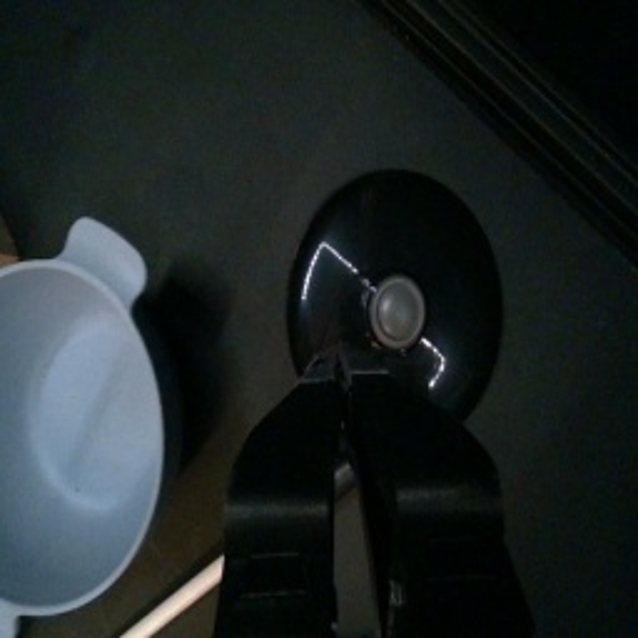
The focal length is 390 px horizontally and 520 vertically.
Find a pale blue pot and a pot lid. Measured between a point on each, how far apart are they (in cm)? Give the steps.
Pale blue pot: at (66, 424), depth ~ 21.8 cm
Pot lid: at (399, 305), depth ~ 19.9 cm
Offset across the image ~ 19.0 cm
Depth offset = 21.8 - 19.9 = 1.9 cm
Straight-line distance = sqrt(offset across the image**2 + depth offset**2) = sqrt(19.0**2 + 1.9**2) = 19.1 cm
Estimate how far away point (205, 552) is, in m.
0.221
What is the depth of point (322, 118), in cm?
21.9
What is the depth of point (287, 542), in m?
0.071
